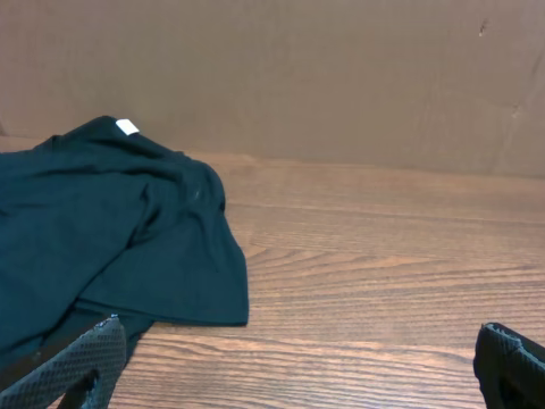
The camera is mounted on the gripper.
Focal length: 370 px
**Question:** Give the depth of the surface at x=48, y=197 relative to the camera.
**Answer:** Approx. 41.6 cm.

**Question:** Let me check the distance from the surface at x=266, y=373 to the surface at x=134, y=42.
**Answer:** Approx. 47.4 cm.

**Question:** For this image, determine the depth of the surface at x=70, y=177.
**Answer:** Approx. 45.3 cm.

